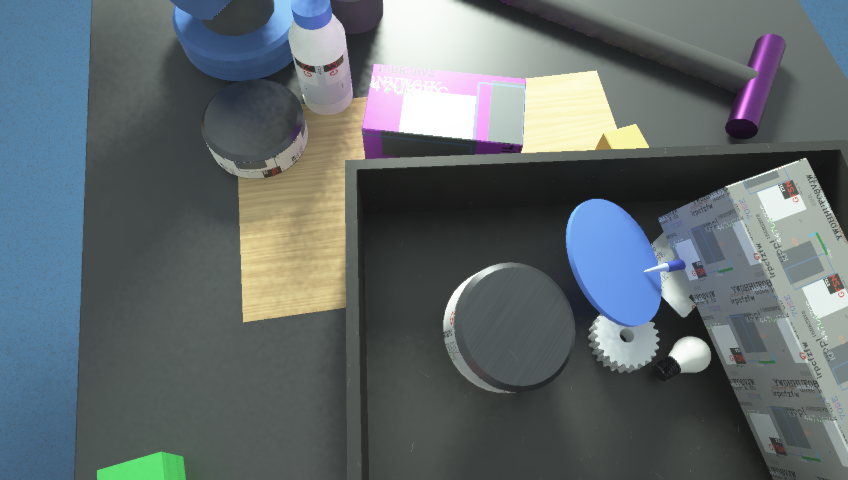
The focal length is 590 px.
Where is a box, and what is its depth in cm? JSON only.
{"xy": [441, 113], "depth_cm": 45.6}
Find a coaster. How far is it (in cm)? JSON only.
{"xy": [613, 263], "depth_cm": 40.8}
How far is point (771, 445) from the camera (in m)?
0.40
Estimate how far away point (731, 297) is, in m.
0.39
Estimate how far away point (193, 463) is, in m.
0.41
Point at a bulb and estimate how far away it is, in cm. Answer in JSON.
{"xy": [684, 358], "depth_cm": 42.5}
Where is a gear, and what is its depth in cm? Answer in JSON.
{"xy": [622, 350], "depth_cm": 43.2}
